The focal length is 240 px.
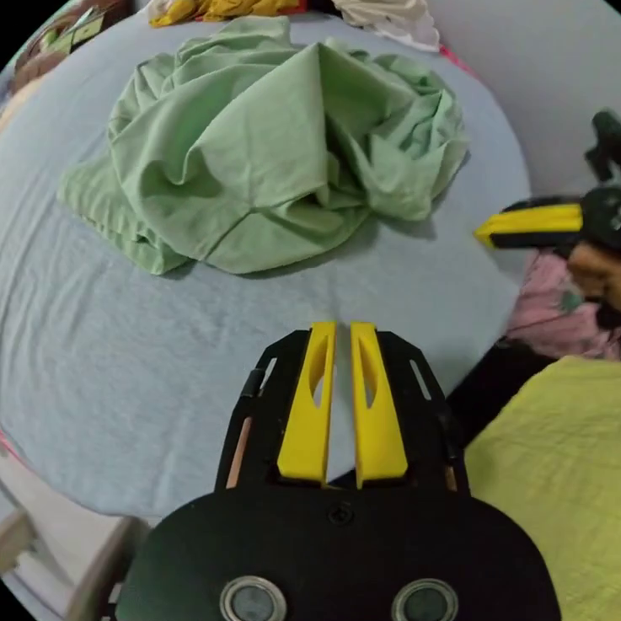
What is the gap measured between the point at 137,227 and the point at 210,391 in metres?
0.146

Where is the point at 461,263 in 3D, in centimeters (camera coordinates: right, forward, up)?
(16.2, 22.4, 5.5)

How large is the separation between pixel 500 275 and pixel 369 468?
0.300 meters

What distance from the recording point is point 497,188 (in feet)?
0.857

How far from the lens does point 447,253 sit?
0.725 ft

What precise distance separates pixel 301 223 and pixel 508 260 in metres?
0.283

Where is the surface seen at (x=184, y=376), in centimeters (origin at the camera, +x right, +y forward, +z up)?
(-9.6, 16.2, -4.7)

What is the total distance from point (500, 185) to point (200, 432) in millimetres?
484

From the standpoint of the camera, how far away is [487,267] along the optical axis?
0.761 feet

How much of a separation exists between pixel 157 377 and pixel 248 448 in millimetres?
135

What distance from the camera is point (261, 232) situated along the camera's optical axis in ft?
0.547

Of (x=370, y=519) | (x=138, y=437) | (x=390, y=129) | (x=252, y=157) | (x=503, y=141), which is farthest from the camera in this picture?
(x=503, y=141)

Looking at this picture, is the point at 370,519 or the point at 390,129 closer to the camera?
the point at 370,519

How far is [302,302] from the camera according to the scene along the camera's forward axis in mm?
185

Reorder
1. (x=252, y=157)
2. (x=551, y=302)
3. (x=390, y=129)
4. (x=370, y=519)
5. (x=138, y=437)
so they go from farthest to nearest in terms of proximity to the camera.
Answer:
(x=551, y=302)
(x=390, y=129)
(x=138, y=437)
(x=252, y=157)
(x=370, y=519)

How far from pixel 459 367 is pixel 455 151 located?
26.4 cm

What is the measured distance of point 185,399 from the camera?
0.523 feet

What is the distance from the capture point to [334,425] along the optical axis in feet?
0.574

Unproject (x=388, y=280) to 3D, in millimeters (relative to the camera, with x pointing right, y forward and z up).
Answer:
(69, 202, 28)

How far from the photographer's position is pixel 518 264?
24.9 cm

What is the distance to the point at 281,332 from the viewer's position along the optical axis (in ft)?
0.589

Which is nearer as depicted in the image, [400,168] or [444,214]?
[400,168]

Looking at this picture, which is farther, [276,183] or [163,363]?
[163,363]
